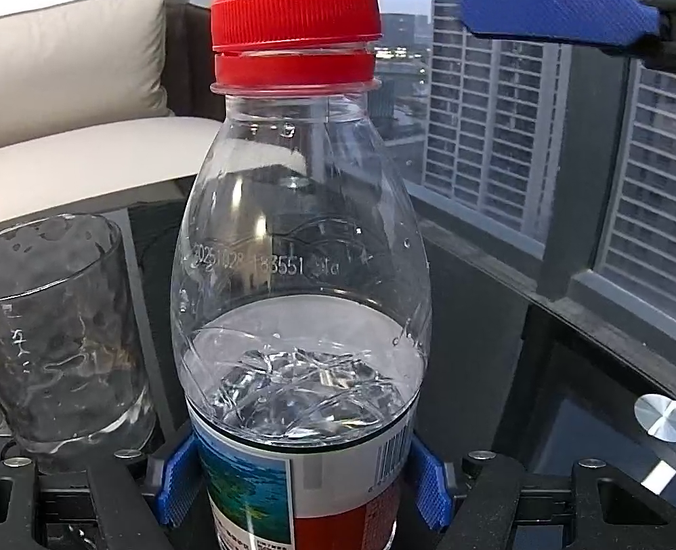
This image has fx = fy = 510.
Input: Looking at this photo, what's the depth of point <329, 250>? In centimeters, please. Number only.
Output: 10.4
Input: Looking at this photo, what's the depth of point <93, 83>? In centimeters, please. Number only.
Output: 111.3
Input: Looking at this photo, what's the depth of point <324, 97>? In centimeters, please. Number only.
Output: 9.8
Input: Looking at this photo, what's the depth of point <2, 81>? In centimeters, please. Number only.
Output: 97.6
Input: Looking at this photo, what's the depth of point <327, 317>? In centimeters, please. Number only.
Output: 10.4
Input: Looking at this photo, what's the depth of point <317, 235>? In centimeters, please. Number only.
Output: 10.3
